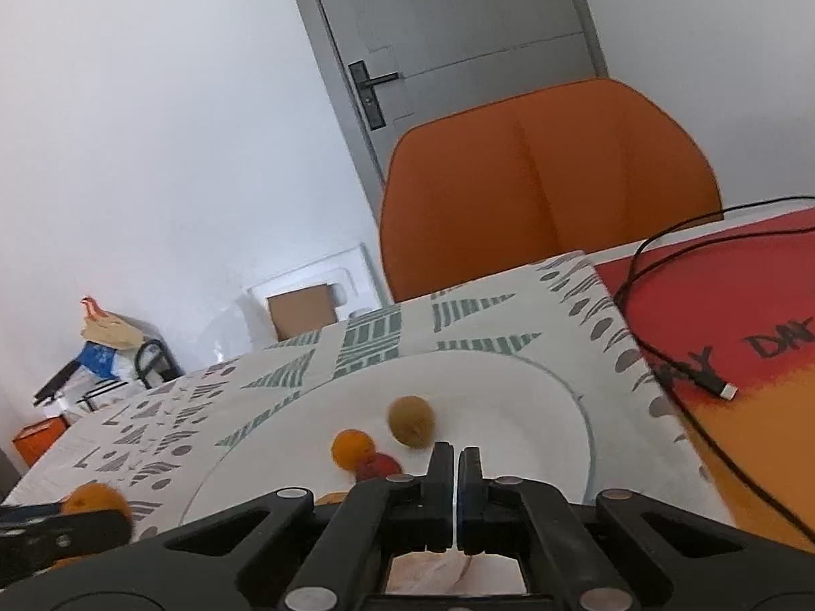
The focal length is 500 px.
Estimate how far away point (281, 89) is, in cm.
142.0
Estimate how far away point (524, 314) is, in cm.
38.1
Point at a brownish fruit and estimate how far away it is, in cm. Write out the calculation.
Location: (410, 418)
Endpoints: (411, 396), (411, 447)
Span in pixels = 447 − 396 = 51 px
Physical span ≈ 2.8 cm
Depth = focal length × physical span / span in pixels = 500 × 2.8 / 51 = 27.5 cm
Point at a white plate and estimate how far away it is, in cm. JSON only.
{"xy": [503, 406], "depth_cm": 24.8}
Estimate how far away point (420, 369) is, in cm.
29.0
